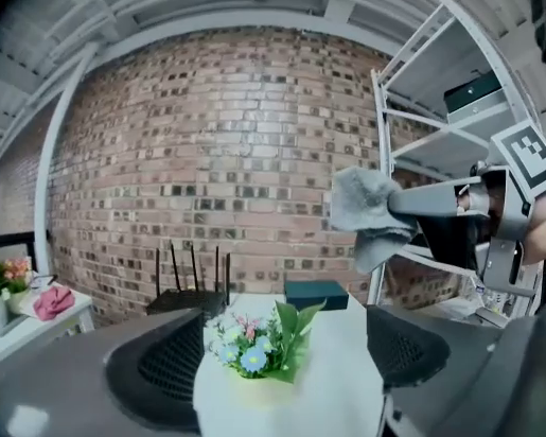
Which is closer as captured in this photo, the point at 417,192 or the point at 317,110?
the point at 417,192

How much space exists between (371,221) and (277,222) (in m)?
0.517

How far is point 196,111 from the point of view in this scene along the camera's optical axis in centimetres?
67.5

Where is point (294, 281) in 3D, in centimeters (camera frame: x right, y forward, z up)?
(9.0, 66.1, -27.6)

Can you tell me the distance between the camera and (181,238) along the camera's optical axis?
2.191 ft

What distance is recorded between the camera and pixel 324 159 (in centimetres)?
67.7

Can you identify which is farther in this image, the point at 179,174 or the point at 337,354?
the point at 179,174

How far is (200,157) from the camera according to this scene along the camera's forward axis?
0.673 metres

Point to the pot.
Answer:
(263,390)

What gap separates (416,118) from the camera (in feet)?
1.346

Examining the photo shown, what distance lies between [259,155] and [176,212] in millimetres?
439

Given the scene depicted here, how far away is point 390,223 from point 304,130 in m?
0.664

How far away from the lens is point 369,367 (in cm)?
24.6

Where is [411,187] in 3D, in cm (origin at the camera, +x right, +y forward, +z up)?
(73.8, 67.5, 18.5)

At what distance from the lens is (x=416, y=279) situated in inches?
26.56

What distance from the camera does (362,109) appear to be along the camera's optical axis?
2.240 feet

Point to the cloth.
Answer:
(368, 212)

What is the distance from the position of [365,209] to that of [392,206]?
33 mm
